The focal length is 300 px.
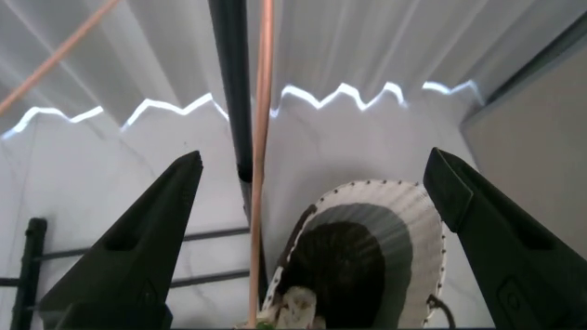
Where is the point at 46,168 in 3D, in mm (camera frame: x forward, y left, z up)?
(1053, 881, -13)

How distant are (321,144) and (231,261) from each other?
55.7 cm

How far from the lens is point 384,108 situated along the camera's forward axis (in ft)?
4.265

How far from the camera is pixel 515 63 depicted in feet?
4.010

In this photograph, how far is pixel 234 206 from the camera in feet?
3.540

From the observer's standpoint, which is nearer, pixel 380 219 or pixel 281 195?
pixel 380 219

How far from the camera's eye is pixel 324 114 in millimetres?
1256

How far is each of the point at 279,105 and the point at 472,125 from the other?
2.732 ft

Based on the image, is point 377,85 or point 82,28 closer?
point 82,28

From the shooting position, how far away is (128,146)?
111.5 cm

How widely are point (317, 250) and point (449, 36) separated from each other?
86.6 cm

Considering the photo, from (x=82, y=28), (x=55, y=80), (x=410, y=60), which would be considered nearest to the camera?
(x=82, y=28)

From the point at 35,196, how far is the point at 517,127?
1.736 m

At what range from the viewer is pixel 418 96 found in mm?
1338

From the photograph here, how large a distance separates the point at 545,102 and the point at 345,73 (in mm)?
679

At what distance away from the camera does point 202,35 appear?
856 millimetres

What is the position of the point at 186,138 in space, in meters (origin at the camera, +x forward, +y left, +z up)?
(1.151, 0.411, 0.104)

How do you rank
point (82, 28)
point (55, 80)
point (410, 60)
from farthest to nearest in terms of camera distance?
point (410, 60) → point (55, 80) → point (82, 28)

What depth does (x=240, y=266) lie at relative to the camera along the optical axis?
1.006 meters

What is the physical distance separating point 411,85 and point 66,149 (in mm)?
1385

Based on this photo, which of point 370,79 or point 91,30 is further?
point 370,79

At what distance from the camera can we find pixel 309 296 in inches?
29.87

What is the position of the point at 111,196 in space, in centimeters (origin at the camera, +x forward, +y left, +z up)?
(104.5, 63.9, -11.1)
